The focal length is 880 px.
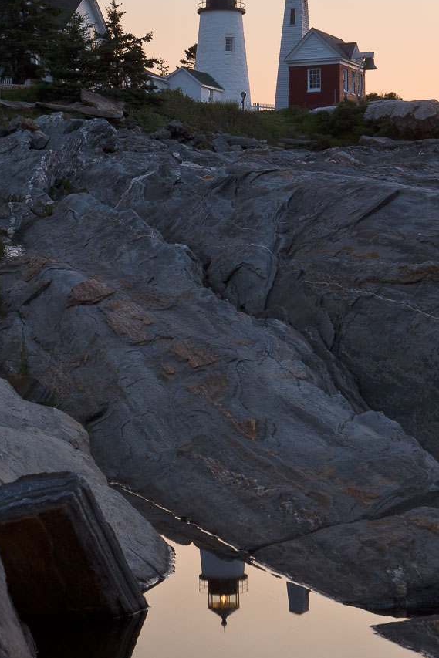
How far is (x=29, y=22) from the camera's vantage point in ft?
135

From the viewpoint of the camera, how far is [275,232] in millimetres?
14535

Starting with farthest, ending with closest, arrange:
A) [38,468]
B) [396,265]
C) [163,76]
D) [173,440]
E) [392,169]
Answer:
[163,76], [392,169], [396,265], [173,440], [38,468]

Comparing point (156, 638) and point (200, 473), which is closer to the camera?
point (156, 638)

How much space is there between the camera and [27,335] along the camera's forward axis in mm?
12872

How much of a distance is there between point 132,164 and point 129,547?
38.1 feet

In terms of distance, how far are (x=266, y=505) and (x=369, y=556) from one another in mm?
1322

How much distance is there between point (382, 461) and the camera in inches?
381

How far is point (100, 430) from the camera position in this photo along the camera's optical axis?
10.8 meters

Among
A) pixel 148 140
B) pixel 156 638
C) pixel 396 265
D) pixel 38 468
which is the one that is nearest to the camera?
pixel 156 638

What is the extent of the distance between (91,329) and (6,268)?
345 centimetres

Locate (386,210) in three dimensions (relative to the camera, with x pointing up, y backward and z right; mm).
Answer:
(1871, -13957, 2634)

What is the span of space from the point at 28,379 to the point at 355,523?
510cm

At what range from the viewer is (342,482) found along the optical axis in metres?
9.41

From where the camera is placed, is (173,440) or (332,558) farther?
(173,440)

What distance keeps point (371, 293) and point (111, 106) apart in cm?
2138

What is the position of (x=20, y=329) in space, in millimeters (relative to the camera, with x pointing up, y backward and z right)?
(-11, -13046, -2998)

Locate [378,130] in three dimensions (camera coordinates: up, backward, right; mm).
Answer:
(8038, -35602, 6416)

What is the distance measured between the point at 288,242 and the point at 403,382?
343 centimetres

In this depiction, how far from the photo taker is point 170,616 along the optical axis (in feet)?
25.1

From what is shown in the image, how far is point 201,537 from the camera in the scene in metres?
9.09

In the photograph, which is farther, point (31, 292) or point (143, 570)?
point (31, 292)

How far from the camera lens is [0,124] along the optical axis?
23379 mm
